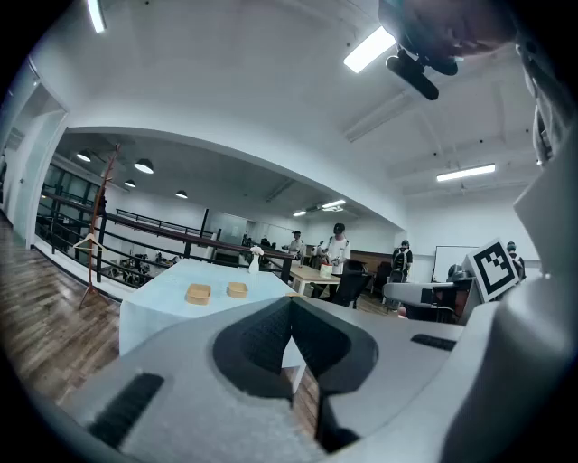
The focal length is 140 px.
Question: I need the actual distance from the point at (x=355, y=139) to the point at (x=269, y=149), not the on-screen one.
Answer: 1.80 metres

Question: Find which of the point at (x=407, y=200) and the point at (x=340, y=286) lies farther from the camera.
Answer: the point at (x=407, y=200)

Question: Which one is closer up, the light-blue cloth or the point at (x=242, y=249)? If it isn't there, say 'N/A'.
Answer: the light-blue cloth

